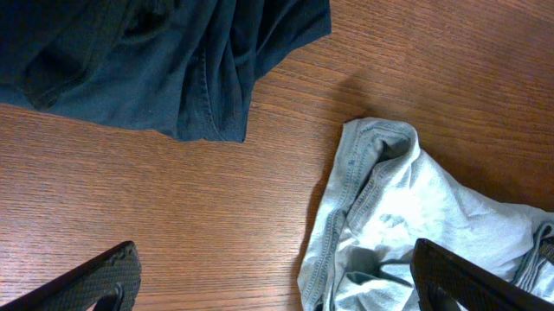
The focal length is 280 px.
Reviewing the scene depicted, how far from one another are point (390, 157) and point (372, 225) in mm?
49

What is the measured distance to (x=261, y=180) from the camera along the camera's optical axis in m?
0.195

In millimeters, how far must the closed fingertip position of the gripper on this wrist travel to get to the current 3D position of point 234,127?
77

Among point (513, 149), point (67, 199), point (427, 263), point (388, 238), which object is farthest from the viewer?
point (513, 149)

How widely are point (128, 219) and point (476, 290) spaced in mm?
183

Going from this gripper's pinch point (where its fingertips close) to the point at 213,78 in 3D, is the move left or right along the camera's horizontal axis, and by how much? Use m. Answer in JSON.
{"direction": "left", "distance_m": 0.031}

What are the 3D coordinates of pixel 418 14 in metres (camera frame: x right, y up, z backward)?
(0.093, 0.095, -0.185)

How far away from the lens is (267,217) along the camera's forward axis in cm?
20.5

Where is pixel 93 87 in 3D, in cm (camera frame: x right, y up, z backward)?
(-8.0, 3.0, -12.1)

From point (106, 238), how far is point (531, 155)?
35.5 cm

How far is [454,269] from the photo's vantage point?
7.3cm

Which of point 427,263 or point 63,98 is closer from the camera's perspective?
point 427,263

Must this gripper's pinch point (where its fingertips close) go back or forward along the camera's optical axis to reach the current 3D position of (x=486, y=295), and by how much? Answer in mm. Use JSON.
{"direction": "back", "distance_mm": 33}

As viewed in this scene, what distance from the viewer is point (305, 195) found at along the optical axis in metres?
0.207

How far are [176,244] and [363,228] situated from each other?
130mm

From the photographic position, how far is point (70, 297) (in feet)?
0.212

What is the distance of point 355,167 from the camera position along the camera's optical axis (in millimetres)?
197

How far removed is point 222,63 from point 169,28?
0.091ft

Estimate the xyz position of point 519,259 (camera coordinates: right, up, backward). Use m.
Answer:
(0.217, -0.093, -0.250)

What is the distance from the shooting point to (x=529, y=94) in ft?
0.758

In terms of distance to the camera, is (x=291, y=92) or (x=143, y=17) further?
(x=291, y=92)

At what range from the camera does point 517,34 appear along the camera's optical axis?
0.687ft

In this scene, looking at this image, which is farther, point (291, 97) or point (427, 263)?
point (291, 97)

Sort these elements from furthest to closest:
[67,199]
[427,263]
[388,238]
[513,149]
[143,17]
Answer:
[513,149], [388,238], [67,199], [143,17], [427,263]

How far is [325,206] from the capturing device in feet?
0.696

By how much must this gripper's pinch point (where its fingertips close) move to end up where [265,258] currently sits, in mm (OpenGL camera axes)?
(-9, -45, -121)

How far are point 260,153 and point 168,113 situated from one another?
0.068 metres
